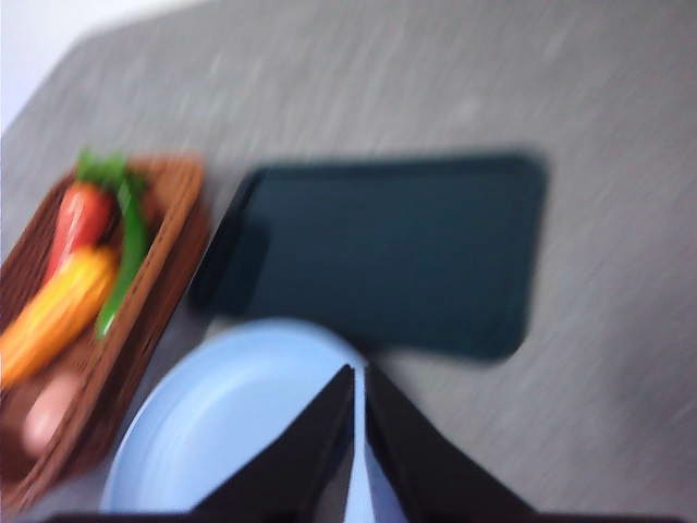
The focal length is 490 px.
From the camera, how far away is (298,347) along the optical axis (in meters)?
0.325

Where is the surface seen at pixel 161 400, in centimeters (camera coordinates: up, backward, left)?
(-9.8, -34.5, 13.7)

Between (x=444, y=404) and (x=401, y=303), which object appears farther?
(x=401, y=303)

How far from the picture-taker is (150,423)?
341 millimetres

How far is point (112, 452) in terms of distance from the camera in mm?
364

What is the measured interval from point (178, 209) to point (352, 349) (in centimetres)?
17.6

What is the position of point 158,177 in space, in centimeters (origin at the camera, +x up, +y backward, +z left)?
(7.4, -43.7, 17.6)

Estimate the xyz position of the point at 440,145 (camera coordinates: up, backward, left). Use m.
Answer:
(0.089, -0.384, -0.064)

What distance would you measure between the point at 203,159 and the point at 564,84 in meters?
0.345

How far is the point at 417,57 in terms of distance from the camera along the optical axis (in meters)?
0.456

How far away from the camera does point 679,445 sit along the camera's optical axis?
0.753ft

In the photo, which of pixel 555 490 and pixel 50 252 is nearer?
pixel 555 490

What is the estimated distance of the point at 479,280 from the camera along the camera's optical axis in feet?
1.010

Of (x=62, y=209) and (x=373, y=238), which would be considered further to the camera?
(x=62, y=209)

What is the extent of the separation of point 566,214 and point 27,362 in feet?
1.402

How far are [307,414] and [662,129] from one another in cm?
32.4

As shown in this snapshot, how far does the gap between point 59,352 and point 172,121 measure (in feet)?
0.937

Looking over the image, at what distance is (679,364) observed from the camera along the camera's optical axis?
246 mm

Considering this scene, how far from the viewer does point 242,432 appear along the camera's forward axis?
1.077 feet

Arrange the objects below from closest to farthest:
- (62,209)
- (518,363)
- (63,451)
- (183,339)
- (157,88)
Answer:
(518,363), (63,451), (183,339), (62,209), (157,88)

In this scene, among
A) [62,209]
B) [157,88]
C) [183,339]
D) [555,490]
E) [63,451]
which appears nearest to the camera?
[555,490]

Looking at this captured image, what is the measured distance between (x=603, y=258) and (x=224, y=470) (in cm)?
26.9

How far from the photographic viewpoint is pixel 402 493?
70 mm
